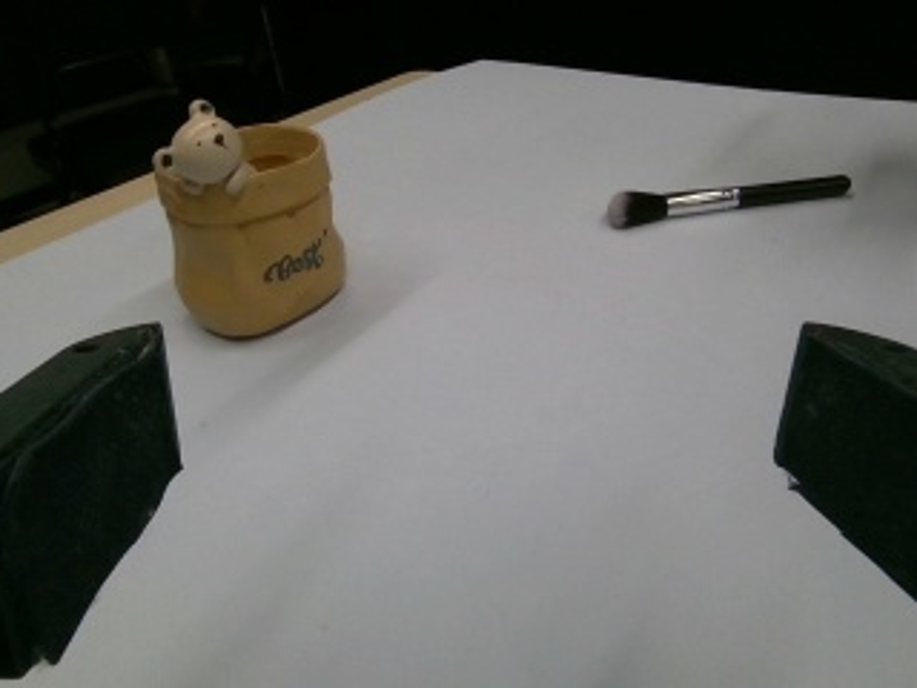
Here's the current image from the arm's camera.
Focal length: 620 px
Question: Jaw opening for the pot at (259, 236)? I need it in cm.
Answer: 7.3 centimetres

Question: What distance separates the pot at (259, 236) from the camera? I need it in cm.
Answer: 27.2 centimetres

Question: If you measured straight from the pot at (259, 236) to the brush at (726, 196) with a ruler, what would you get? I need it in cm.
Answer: 27.2 centimetres

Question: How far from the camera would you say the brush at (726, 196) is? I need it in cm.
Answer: 36.9 centimetres

